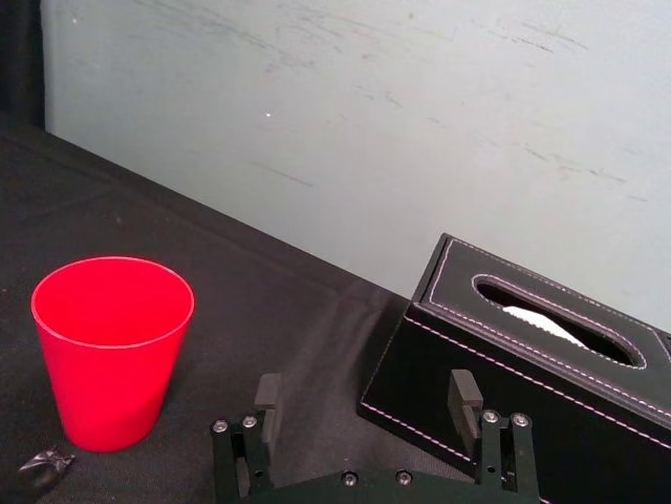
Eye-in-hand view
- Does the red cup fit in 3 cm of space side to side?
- Nope.
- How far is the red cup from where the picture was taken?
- Approximately 15.7 cm.
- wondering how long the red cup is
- Approximately 9.4 cm.
